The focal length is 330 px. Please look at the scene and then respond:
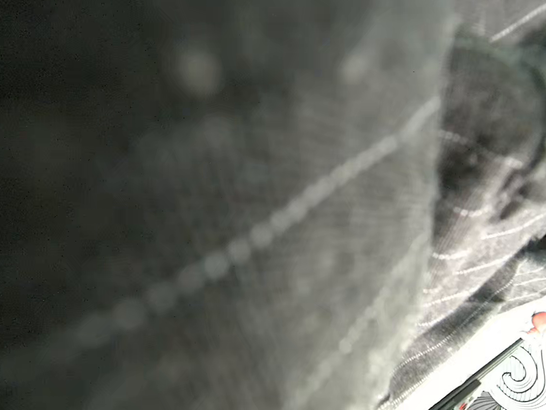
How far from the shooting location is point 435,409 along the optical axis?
0.394m

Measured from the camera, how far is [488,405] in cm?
68.2

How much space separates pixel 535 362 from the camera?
58.1cm

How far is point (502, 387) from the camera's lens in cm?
64.1
